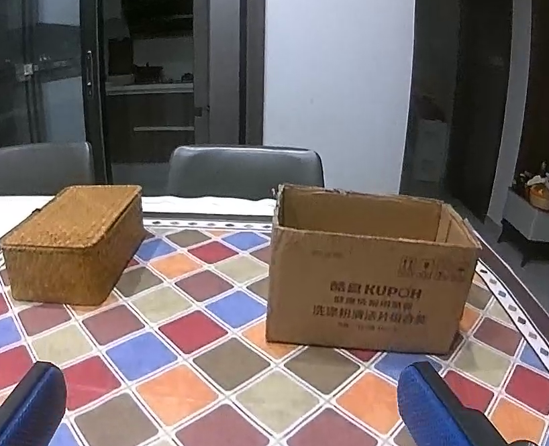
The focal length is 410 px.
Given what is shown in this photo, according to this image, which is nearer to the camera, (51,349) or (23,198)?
(51,349)

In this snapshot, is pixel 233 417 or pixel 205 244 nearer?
pixel 233 417

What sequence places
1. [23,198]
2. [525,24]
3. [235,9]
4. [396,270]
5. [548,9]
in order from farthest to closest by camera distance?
[525,24] > [548,9] > [235,9] > [23,198] > [396,270]

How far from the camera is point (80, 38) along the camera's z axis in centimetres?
153.1

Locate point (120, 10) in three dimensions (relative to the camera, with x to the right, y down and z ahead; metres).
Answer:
(-1.373, -2.012, 3.288)

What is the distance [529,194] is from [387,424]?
2383 mm

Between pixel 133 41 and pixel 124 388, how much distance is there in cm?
382.6

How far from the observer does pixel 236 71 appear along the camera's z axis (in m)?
1.627

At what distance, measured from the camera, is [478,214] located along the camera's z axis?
3.020m

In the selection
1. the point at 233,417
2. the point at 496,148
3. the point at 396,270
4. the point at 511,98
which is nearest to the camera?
the point at 233,417

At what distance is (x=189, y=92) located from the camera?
340.7 centimetres

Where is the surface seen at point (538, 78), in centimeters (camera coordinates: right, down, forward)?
(172.8, -95.2, 216.1)

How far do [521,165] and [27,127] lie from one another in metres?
2.929

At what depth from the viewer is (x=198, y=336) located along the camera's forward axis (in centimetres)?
48.5

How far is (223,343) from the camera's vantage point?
47.6cm

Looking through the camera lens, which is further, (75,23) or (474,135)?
(474,135)

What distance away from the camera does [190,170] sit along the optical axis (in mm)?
957

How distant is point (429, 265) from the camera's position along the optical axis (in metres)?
0.418

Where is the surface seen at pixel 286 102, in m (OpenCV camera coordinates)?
(0.052, -0.473, 1.583)

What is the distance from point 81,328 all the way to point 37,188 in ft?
2.270

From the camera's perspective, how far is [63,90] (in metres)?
1.655

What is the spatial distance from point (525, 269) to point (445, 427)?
104.31 inches

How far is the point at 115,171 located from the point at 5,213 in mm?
2693
